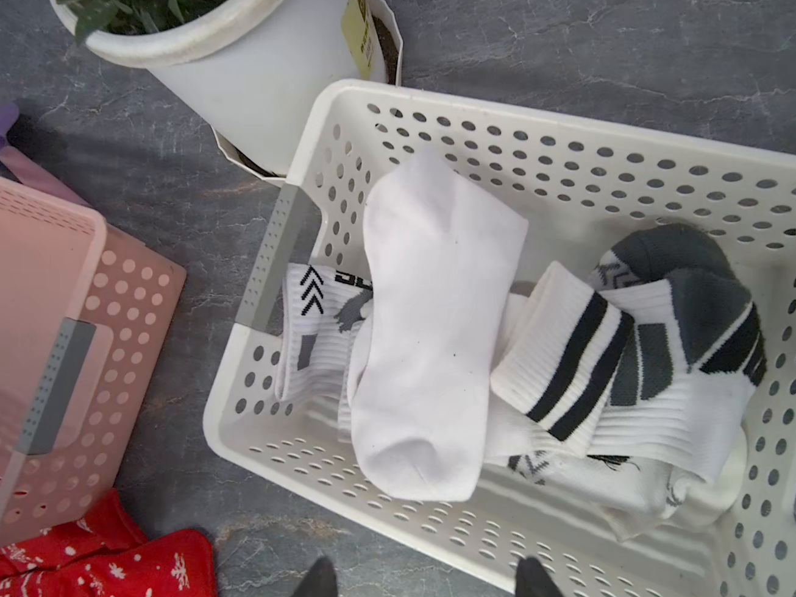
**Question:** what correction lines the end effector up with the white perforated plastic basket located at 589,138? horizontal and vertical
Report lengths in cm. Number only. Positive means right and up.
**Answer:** [+8.1, +8.5]

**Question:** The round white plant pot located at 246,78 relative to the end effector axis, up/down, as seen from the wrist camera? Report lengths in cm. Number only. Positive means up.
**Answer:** +11.2

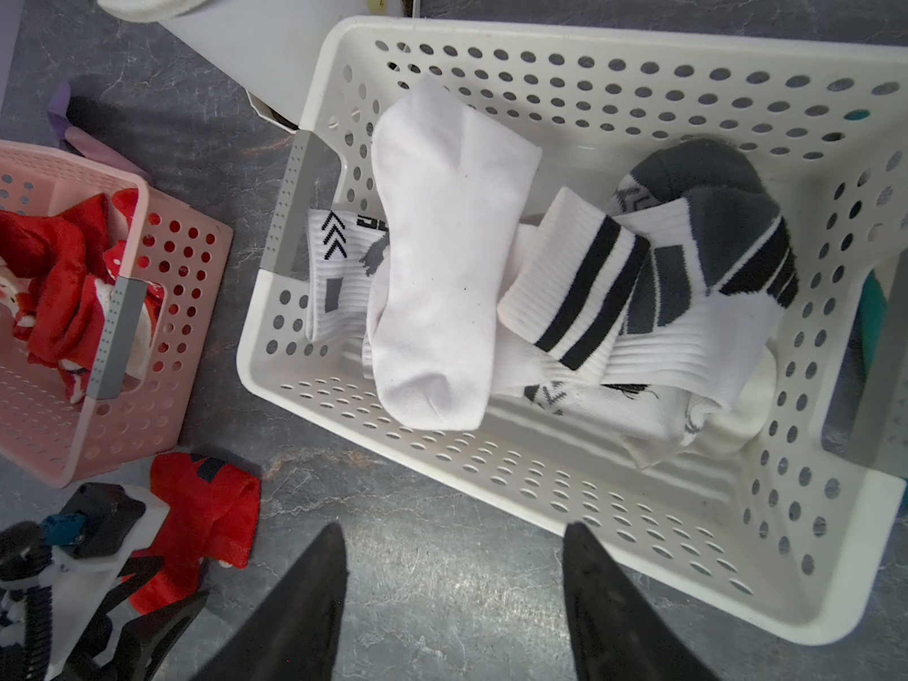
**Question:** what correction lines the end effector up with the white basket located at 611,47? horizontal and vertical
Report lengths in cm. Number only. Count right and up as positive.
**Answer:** [+7.2, +11.8]

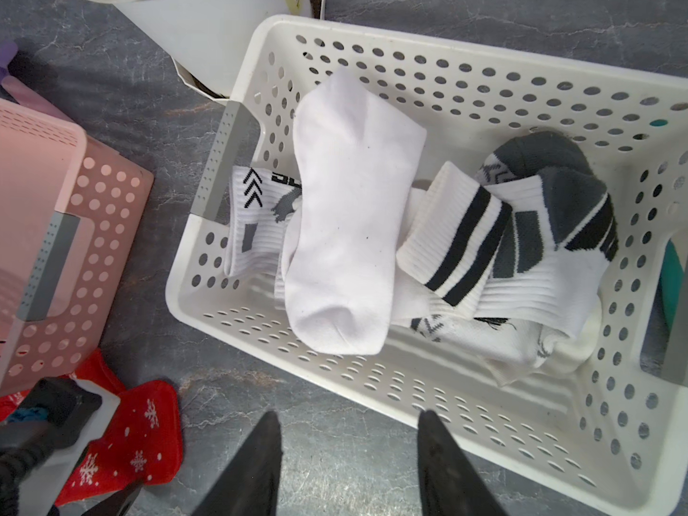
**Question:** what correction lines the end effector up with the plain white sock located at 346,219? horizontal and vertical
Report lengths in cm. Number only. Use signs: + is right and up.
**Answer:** [-0.1, +1.2]

